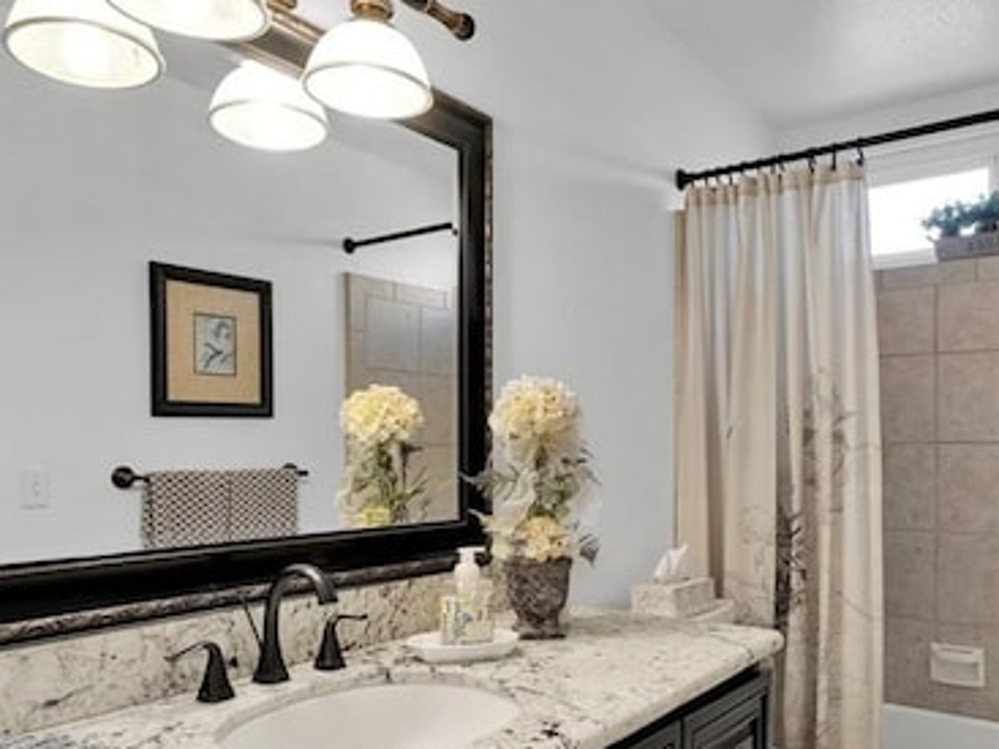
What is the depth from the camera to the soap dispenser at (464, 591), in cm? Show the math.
Edge pixels: (465, 546), (465, 645)
Physical size parallel to the image plane ~ 17.0 cm
Size in pixels = 645 - 546 = 99 px
Focal length ~ 830 px
Depth = focal length * physical size / size in pixels = 830 * 17.0 / 99 = 142.5 cm
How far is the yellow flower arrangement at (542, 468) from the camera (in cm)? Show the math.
Edge pixels: (531, 375), (536, 561)
Physical size parallel to the image plane ~ 35.6 cm
Size in pixels = sqrt((536 - 531)**2 + (561 - 375)**2) = 186 px
Depth = focal length * physical size / size in pixels = 830 * 35.6 / 186 = 158.9 cm
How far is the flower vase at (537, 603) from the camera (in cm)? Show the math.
Edge pixels: (535, 559), (535, 640)
Physical size parallel to the image plane ~ 15.1 cm
Size in pixels = 640 - 559 = 81 px
Depth = focal length * physical size / size in pixels = 830 * 15.1 / 81 = 154.7 cm
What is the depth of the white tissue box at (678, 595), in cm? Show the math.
Edge pixels: (630, 602), (715, 596)
Physical size parallel to the image plane ~ 21.7 cm
Size in pixels = sqrt((715 - 630)**2 + (602 - 596)**2) = 85 px
Depth = focal length * physical size / size in pixels = 830 * 21.7 / 85 = 211.9 cm
